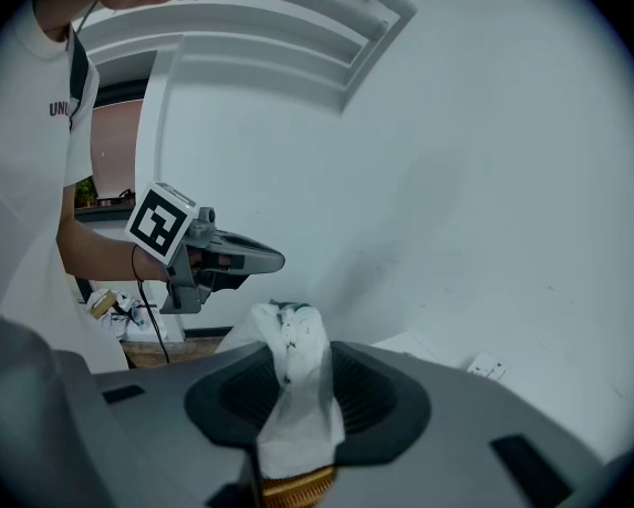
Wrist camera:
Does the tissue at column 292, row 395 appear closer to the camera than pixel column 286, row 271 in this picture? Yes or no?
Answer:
Yes
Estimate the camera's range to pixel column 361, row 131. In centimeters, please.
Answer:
59.9 cm
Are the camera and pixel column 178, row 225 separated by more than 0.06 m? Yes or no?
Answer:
Yes
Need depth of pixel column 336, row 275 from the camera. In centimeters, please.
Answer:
81.4 cm
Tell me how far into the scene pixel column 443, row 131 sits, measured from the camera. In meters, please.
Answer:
0.313 m
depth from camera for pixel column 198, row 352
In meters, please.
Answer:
1.026 m
